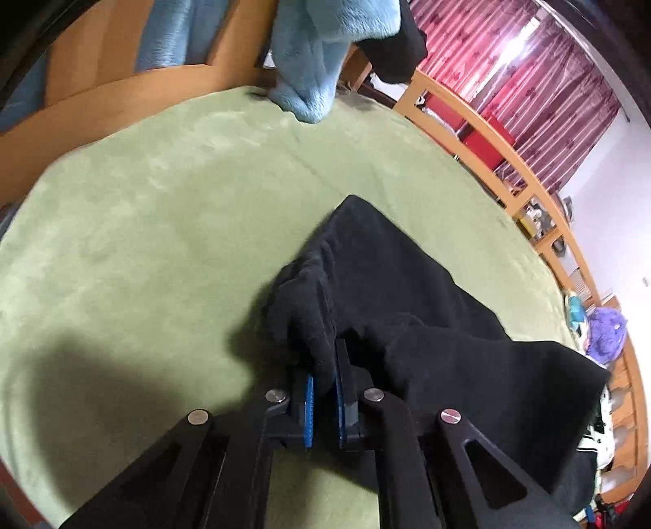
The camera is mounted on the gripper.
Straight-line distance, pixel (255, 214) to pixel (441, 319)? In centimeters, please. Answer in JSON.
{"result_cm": 19.1}
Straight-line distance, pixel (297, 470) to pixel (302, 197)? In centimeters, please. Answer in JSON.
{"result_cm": 22.4}
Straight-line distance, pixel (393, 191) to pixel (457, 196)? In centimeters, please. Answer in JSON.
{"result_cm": 35.1}
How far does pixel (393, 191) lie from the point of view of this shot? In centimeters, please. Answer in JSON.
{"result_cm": 36.0}
